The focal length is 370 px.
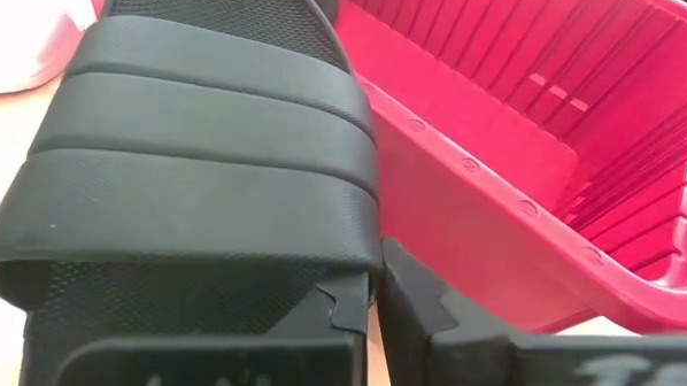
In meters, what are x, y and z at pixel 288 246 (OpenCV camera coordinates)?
(-0.012, 0.012, 0.084)

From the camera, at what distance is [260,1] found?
123mm

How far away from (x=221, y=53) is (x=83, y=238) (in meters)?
0.063

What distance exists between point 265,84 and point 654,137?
0.387 meters

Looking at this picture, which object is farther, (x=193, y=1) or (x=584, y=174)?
(x=584, y=174)

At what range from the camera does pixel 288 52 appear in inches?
4.66

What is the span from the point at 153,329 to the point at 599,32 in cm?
55.2

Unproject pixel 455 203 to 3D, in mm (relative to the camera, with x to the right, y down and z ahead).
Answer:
(55, 5, 181)

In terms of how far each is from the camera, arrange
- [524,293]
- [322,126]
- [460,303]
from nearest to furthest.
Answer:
[460,303] → [322,126] → [524,293]

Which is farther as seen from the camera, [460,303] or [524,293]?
[524,293]

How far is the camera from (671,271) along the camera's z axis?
17.0 centimetres

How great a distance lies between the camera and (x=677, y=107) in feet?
1.147

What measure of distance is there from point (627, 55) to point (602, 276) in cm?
42.0

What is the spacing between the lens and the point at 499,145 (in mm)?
516

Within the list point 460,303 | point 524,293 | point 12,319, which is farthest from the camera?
point 12,319

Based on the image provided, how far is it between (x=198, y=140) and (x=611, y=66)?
0.535 metres

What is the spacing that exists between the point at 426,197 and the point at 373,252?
4.44 inches

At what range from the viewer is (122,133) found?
0.087 metres

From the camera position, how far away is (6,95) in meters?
0.375

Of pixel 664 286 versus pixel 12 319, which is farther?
pixel 12 319

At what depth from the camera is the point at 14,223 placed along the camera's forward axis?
0.247ft

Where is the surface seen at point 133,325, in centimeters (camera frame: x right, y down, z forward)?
(-4.8, 3.1, 8.5)

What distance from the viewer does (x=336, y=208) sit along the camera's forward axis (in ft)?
0.304
